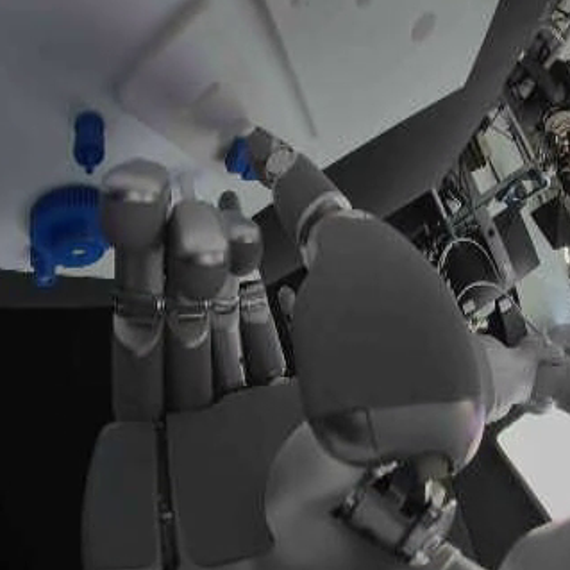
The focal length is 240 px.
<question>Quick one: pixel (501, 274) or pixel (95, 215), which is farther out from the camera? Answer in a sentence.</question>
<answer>That's pixel (501, 274).</answer>
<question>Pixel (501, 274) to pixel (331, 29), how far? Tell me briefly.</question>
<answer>Around 117.9 centimetres.</answer>
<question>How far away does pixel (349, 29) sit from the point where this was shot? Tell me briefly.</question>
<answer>8.3 centimetres from the camera.</answer>
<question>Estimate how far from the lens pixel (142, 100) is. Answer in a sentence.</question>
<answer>The camera is 7.5 centimetres from pixel (142, 100).</answer>
